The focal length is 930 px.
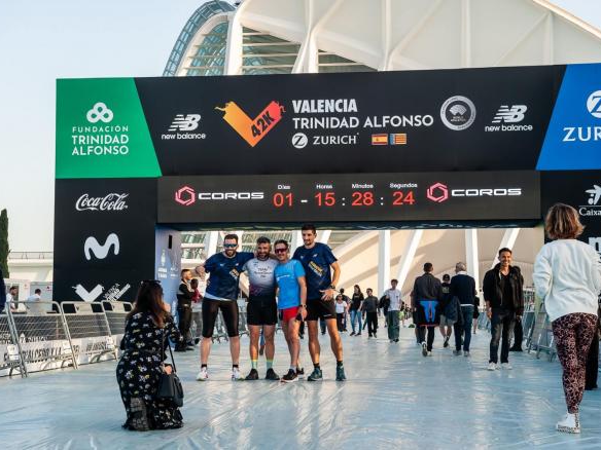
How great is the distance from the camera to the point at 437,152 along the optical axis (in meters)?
19.7

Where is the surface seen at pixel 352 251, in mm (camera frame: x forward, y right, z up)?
(61647, 3460, -1747)

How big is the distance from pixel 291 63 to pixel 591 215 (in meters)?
44.1

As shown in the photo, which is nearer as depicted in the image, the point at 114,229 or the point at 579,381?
the point at 579,381

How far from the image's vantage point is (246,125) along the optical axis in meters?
20.1

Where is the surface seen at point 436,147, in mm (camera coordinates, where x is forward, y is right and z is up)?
(19697, 2904, 1655)

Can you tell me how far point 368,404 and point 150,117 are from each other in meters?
12.9

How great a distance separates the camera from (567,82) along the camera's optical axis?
19582 millimetres

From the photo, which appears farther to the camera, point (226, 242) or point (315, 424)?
point (226, 242)

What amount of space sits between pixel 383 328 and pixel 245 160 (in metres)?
23.8

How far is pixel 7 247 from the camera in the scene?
221 feet

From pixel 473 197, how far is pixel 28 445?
1413 cm

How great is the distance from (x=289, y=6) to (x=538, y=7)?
14.9m

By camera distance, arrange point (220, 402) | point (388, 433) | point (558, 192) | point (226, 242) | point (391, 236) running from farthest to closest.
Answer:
point (391, 236) > point (558, 192) > point (226, 242) > point (220, 402) > point (388, 433)

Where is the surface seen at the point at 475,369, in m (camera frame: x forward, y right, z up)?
(13.40, 2.54, -2.10)

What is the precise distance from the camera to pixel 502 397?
9504mm

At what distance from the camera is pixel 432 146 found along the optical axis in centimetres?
1970

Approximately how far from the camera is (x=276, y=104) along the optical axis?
20181mm

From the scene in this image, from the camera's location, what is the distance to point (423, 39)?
53972mm

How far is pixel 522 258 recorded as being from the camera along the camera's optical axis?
72.2 metres

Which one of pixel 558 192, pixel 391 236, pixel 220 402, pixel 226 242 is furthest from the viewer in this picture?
pixel 391 236

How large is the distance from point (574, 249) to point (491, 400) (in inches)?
103

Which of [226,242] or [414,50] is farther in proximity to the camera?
[414,50]
